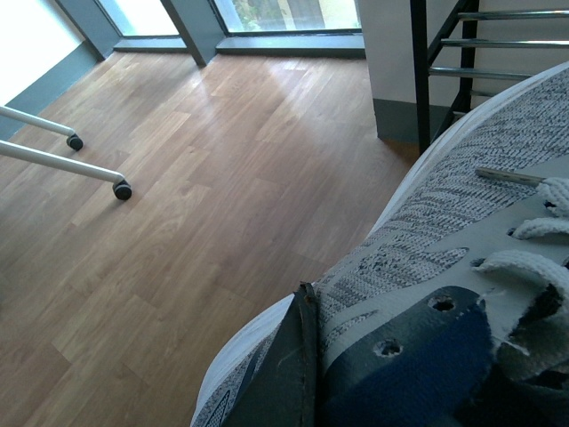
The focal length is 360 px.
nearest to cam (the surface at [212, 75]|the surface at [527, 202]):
the surface at [527, 202]
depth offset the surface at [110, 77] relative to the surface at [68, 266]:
0.81 m
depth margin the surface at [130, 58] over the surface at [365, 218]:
1.13 m
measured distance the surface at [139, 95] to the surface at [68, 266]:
0.86 m
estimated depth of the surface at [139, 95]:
1.51 m
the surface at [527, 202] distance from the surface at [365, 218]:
0.64 m
